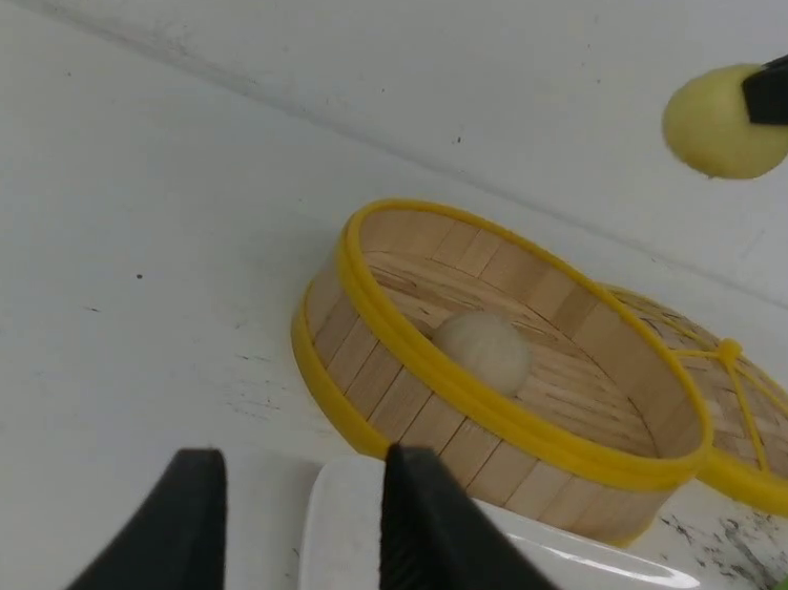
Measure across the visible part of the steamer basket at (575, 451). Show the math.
Actual size ≈ 21.8 cm
Opposite edges: (308, 290), (709, 449)
Size in the image = sqrt((709 - 308)^2 + (449 - 290)^2) = 431 px
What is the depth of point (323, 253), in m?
0.623
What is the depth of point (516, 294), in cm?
62.7
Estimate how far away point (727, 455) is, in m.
0.601
